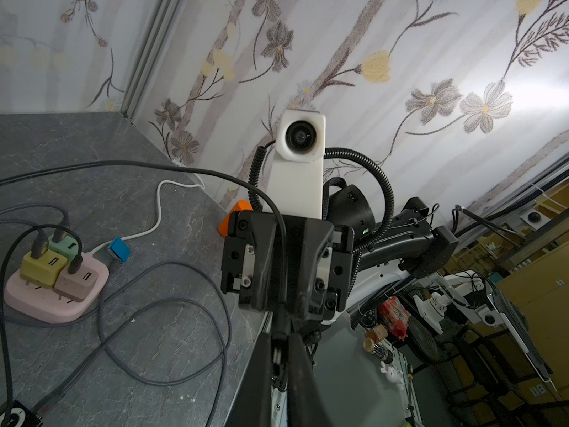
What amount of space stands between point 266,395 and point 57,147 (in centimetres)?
70.4

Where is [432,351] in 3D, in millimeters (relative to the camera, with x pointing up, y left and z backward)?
(-718, -821, -1357)

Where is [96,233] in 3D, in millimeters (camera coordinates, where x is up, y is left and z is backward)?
(-38, 370, -455)

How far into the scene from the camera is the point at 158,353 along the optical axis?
0.402 meters

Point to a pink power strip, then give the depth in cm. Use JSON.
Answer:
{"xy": [56, 288], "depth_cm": 32.6}

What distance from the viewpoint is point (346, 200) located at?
0.265 meters

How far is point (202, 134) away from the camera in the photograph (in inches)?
31.60

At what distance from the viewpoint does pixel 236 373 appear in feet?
1.549

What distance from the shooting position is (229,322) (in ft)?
1.748

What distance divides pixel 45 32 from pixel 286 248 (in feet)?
2.351

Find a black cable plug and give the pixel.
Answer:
(276, 357)

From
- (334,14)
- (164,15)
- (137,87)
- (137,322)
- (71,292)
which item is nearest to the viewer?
(71,292)

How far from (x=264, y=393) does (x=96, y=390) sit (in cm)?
40.4

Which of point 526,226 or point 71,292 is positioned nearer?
point 71,292

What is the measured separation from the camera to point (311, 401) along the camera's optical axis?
62 mm

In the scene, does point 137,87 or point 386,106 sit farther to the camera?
point 137,87

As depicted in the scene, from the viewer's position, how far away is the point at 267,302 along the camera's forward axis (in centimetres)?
14.5

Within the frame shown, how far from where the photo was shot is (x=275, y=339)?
9.5 centimetres

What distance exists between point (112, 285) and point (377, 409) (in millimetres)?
730
